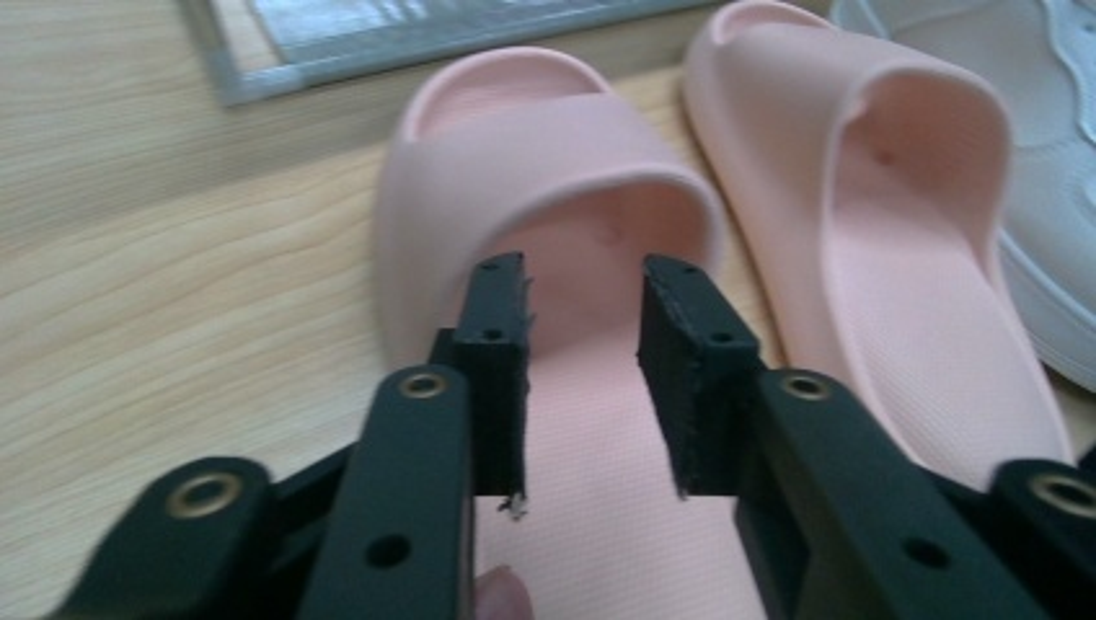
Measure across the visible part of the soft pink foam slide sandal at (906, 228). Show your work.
Real span ≈ 9.9 cm
Endpoints: (763, 277), (999, 198)
Span in pixels = √((999 - 763)² + (277 - 198)²) = 249 px
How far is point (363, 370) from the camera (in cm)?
19.0
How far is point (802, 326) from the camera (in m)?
0.209
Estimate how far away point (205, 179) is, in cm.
21.9
